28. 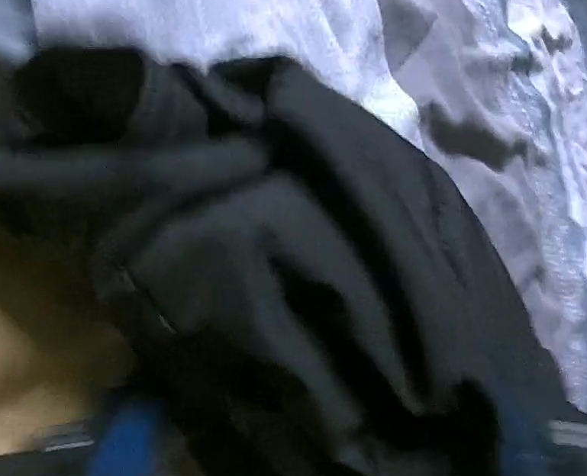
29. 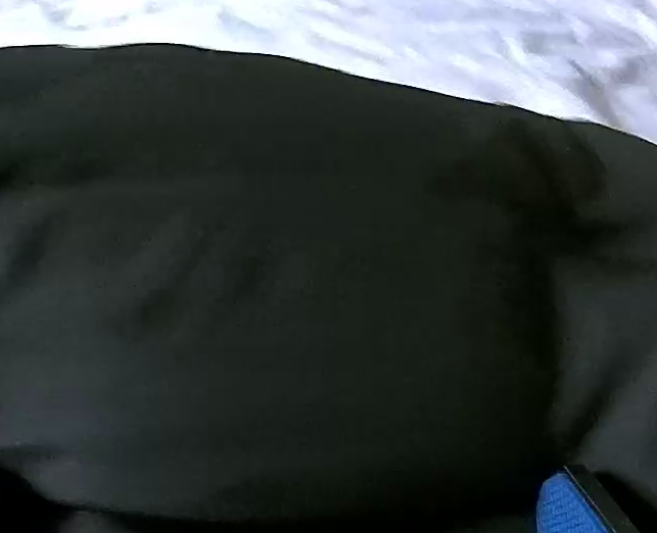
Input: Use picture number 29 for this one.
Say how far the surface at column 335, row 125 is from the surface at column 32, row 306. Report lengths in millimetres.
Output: Approximately 60 mm.
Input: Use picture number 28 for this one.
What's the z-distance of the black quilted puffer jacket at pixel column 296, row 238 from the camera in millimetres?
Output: Approximately 79 mm.
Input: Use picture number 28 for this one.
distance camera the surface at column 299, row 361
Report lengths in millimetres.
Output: Approximately 73 mm.
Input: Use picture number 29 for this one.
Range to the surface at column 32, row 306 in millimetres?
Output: Approximately 91 mm.
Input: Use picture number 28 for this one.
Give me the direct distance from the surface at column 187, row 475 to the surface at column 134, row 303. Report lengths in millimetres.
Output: Approximately 100 mm.
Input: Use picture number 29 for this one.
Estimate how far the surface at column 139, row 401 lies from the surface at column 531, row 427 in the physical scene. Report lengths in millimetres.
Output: Approximately 66 mm.
